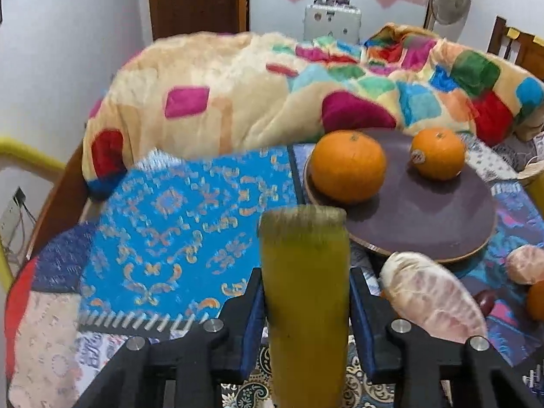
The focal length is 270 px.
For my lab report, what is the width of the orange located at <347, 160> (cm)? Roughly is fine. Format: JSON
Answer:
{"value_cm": 6}
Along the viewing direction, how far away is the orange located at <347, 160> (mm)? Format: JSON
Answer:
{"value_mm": 204}
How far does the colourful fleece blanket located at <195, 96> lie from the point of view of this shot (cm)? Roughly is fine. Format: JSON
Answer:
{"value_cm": 46}
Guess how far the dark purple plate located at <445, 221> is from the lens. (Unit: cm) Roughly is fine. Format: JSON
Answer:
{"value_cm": 23}
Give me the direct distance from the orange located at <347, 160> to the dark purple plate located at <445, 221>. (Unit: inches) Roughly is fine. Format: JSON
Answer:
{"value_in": 4}
